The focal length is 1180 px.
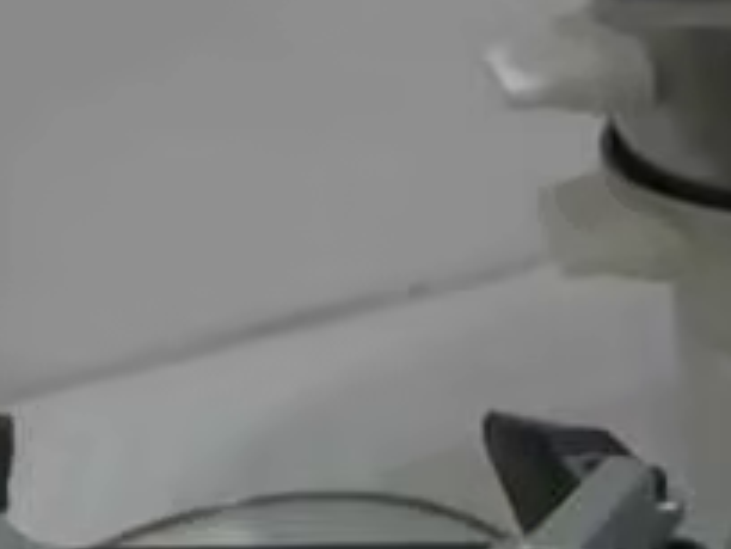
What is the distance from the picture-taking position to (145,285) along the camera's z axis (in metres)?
0.765

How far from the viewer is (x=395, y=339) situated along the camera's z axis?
713 mm

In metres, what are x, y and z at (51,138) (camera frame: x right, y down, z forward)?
(-0.201, -0.086, 0.729)

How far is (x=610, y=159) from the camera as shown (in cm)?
41.6

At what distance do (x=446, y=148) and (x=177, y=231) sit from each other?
178 millimetres

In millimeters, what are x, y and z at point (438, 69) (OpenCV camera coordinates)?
(43, -125, 726)

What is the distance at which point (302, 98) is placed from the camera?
0.728 meters

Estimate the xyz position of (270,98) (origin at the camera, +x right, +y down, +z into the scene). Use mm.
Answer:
(-61, -109, 727)

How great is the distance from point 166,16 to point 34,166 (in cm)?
13.1

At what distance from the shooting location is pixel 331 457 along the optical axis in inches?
23.62

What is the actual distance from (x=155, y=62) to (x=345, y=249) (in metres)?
0.169

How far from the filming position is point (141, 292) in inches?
30.18

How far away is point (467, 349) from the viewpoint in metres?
0.681

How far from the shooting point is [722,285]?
376 mm

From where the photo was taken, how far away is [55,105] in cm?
72.2
